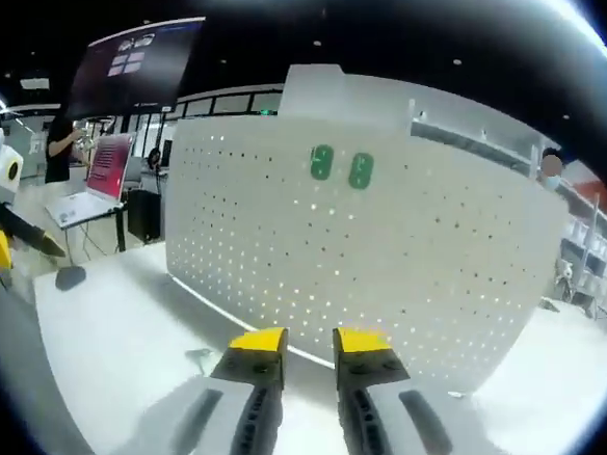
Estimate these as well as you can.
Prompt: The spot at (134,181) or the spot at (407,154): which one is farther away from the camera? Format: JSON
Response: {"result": "spot at (134,181)"}

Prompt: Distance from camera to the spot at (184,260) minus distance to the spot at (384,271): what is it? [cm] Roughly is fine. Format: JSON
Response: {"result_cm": 16}

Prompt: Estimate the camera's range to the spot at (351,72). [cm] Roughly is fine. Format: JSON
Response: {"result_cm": 243}

